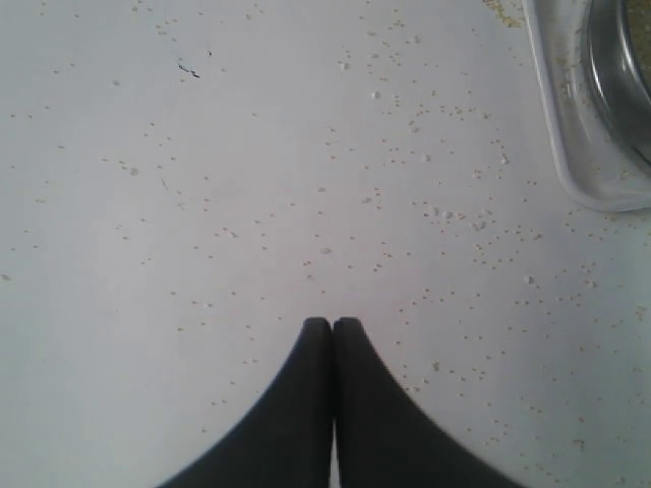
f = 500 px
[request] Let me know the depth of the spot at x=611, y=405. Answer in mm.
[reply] Roughly 308 mm
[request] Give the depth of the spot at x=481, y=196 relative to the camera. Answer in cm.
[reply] Roughly 31.2 cm
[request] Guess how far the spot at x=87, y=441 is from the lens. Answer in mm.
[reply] Roughly 284 mm
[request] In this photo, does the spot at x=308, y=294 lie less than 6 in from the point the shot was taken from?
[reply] No
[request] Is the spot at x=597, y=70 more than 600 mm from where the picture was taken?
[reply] No
